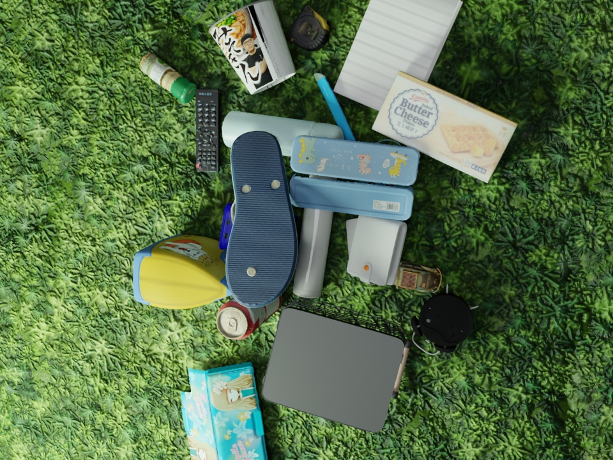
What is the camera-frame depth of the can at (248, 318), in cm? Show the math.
Edge pixels: (217, 313), (280, 308)
True size across the line of sight ≈ 11.0 cm
Apparent size = √((280 - 217)² + (313 - 308)²) = 63 px
Focal length ≈ 590 px
Distance from the camera = focal length · true size / apparent size = 590 · 11.0 / 63 = 103.0 cm
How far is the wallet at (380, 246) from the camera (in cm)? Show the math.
Edge pixels: (376, 218), (376, 285)
True size across the line of sight ≈ 11.6 cm
Apparent size = 285 - 218 = 67 px
Distance from the camera = focal length · true size / apparent size = 590 · 11.6 / 67 = 102.1 cm
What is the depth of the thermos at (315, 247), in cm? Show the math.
Edge pixels: (319, 209), (306, 298)
True size across the line of sight ≈ 15.9 cm
Apparent size = √((319 - 306)² + (298 - 209)²) = 90 px
Distance from the camera = focal length · true size / apparent size = 590 · 15.9 / 90 = 104.2 cm
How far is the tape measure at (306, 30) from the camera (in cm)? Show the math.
Edge pixels: (320, 15), (300, 47)
True size across the line of sight ≈ 6.5 cm
Apparent size = √((320 - 300)² + (47 - 15)²) = 38 px
Distance from the camera = focal length · true size / apparent size = 590 · 6.5 / 38 = 100.9 cm
